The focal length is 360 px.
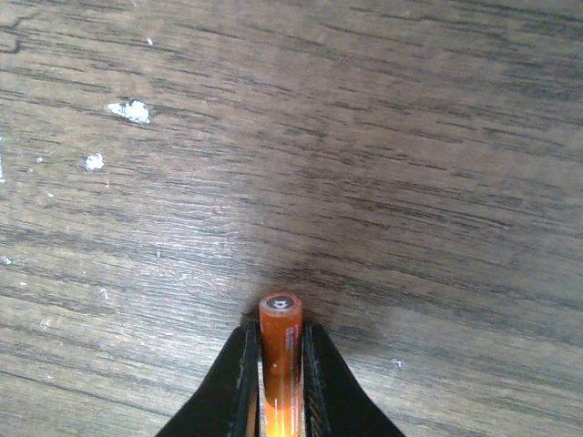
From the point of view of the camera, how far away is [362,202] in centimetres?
8.1

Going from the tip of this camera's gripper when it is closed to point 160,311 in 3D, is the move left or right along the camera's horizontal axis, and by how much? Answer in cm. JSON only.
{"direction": "left", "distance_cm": 3.8}

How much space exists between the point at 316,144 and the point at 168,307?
0.060 meters

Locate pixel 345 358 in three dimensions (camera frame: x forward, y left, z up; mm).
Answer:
(96, -15, -38)

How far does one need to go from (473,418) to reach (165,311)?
9.1cm

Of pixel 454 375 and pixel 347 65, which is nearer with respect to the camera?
pixel 347 65

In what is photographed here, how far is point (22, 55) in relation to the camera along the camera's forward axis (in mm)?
79

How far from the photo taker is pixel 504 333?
0.088 metres

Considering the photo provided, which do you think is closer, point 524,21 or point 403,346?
point 524,21

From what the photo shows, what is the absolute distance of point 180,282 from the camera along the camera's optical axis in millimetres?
95

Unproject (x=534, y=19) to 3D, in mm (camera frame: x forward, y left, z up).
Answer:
(65, -45, 37)

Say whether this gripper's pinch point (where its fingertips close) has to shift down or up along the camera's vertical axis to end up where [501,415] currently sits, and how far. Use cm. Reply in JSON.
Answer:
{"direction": "down", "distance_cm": 2.0}

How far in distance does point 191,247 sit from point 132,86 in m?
0.040

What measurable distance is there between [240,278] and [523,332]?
72mm

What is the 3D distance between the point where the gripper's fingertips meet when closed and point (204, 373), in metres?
0.031

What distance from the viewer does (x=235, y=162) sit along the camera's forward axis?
0.082 meters

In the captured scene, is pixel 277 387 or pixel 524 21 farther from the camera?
pixel 277 387

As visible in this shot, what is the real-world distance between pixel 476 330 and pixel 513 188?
3.7 centimetres

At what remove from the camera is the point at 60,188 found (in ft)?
0.294

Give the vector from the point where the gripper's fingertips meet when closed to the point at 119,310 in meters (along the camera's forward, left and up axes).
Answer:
(0.006, 0.050, 0.008)

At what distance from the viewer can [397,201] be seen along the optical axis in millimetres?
80

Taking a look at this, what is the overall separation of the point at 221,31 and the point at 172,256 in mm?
55

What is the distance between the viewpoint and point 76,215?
9.2 cm

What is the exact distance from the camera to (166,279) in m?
0.095

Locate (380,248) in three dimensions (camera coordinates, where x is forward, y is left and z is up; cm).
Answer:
(8.4, -2.1, -0.7)
